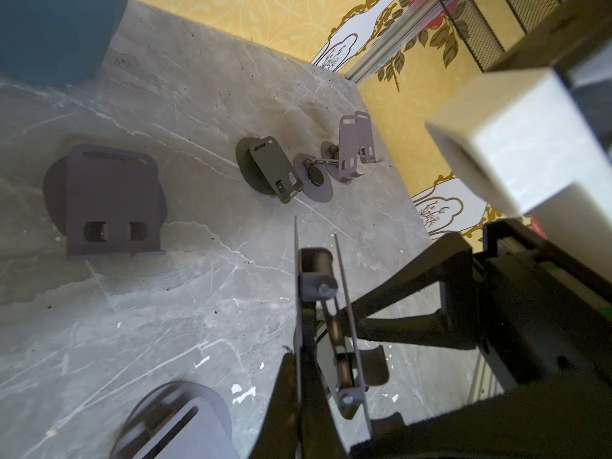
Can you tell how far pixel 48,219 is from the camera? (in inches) 6.8
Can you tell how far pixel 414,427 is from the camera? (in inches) 3.6
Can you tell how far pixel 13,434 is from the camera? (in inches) 5.3
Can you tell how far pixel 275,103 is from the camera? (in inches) 16.4
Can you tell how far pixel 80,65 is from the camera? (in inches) 7.8
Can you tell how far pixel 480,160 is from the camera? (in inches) 2.7
